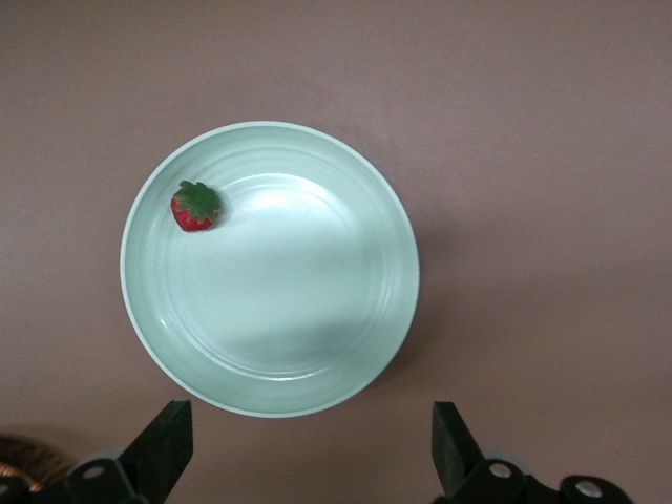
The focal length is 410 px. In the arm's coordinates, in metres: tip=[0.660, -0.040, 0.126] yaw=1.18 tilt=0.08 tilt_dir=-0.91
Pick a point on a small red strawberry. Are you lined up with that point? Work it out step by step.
Small red strawberry: at (194, 204)
Where the gripper would land: (332, 316)
Error right in the picture ~ -0.086 m
Error up in the picture ~ 0.080 m
Picture right, in the arm's axes = (cos(yaw), sin(yaw)) = (cos(1.18), sin(1.18)) = (0.381, 0.925)
Picture up, in the arm's axes = (-sin(yaw), cos(yaw)) = (-0.925, 0.381)
Move = error right * picture right + error up * picture up = -0.086 * (0.381, 0.925) + 0.080 * (-0.925, 0.381) = (-0.107, -0.049) m
New position = tip + move = (0.660, -0.040) + (-0.107, -0.049) = (0.553, -0.089) m
Distance to move = sqrt((-0.107)**2 + (-0.049)**2) = 0.118 m
Lined up (within 0.02 m)? 0.118 >= 0.02, so no
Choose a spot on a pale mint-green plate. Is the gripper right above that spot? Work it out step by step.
Pale mint-green plate: at (276, 310)
Where the gripper would land: (332, 316)
Error right in the picture ~ -0.040 m
Error up in the picture ~ 0.004 m
Picture right, in the arm's axes = (cos(yaw), sin(yaw)) = (cos(1.18), sin(1.18)) = (0.381, 0.925)
Picture up, in the arm's axes = (-sin(yaw), cos(yaw)) = (-0.925, 0.381)
Move = error right * picture right + error up * picture up = -0.040 * (0.381, 0.925) + 0.004 * (-0.925, 0.381) = (-0.019, -0.035) m
New position = tip + move = (0.660, -0.040) + (-0.019, -0.035) = (0.641, -0.075) m
Distance to move = sqrt((-0.019)**2 + (-0.035)**2) = 0.040 m
Lined up (within 0.02 m)? 0.040 >= 0.02, so no
